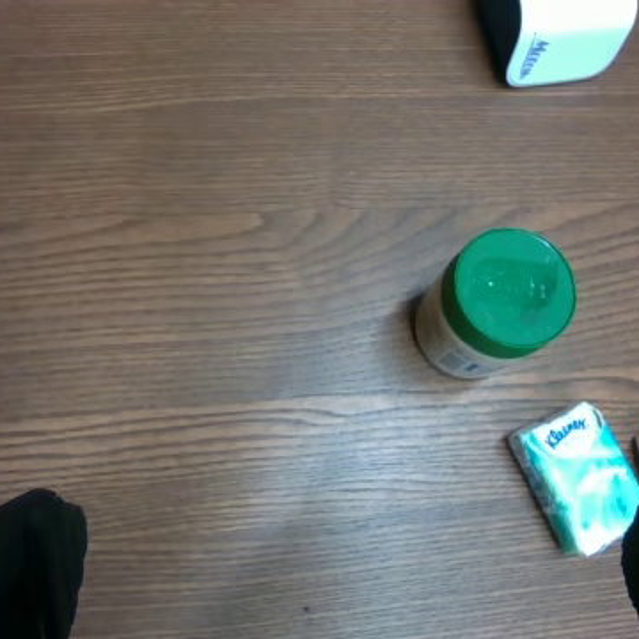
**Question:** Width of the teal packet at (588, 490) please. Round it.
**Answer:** 2 in.

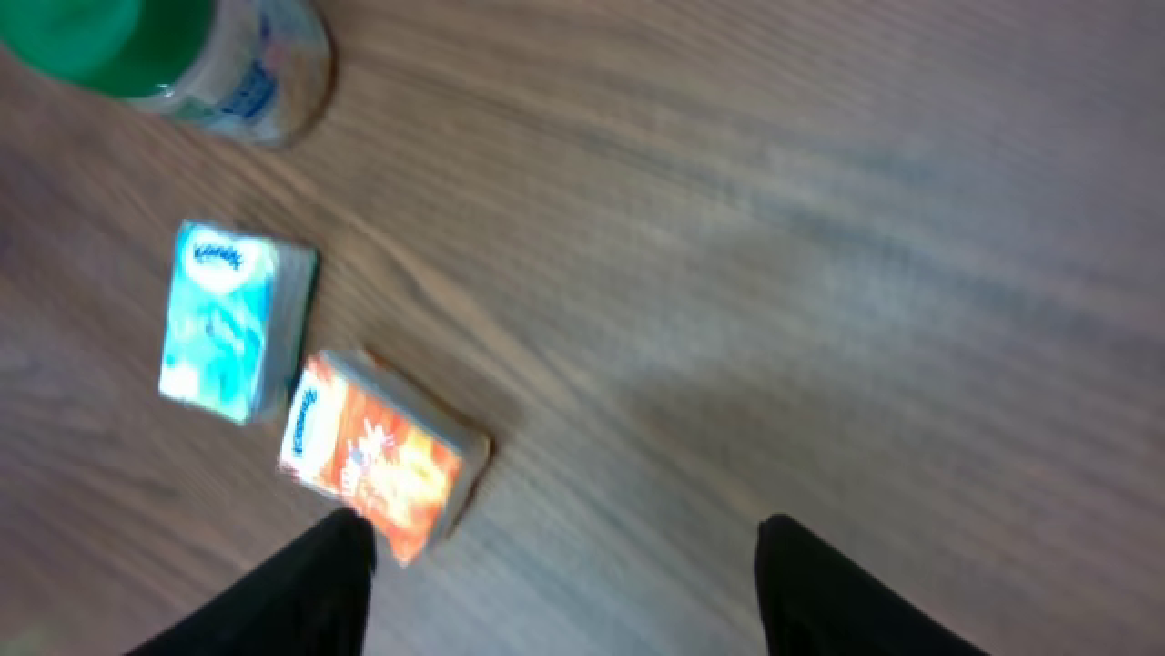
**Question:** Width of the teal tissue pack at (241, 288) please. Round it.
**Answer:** 2 in.

